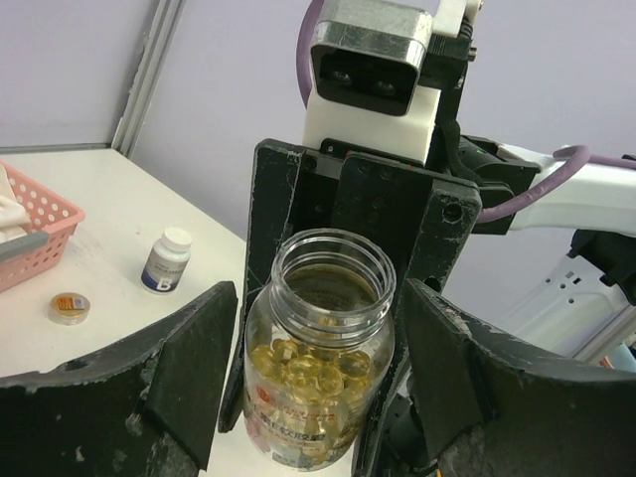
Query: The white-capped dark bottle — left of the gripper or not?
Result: yes
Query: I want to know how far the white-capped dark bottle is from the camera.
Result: 50.9cm
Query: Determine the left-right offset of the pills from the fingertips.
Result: 0.1cm left
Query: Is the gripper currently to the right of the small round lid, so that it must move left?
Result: yes
